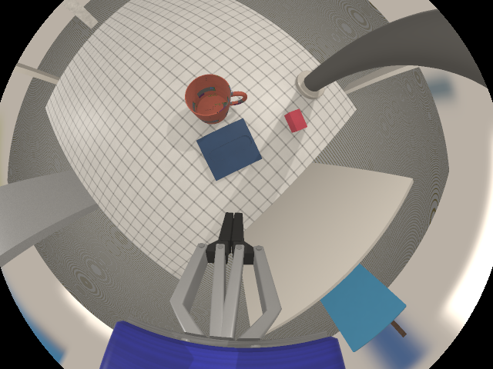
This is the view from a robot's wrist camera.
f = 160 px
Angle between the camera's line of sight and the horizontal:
78 degrees
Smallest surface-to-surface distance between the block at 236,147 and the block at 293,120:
0.11 metres
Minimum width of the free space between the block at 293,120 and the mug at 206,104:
0.11 metres
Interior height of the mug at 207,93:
0.11 metres
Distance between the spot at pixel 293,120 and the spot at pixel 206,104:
0.22 metres
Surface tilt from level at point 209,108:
0 degrees
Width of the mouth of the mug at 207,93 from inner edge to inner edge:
0.09 metres
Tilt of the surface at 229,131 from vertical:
90 degrees
